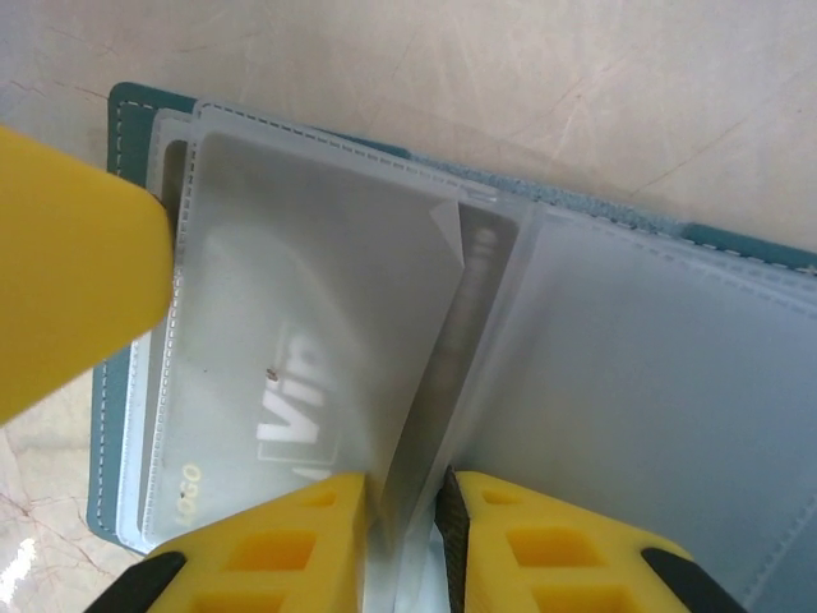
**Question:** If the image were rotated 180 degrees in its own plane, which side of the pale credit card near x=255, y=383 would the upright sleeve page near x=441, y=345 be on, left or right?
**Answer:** Left.

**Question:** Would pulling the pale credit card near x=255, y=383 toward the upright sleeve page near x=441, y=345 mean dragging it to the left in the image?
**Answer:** No.

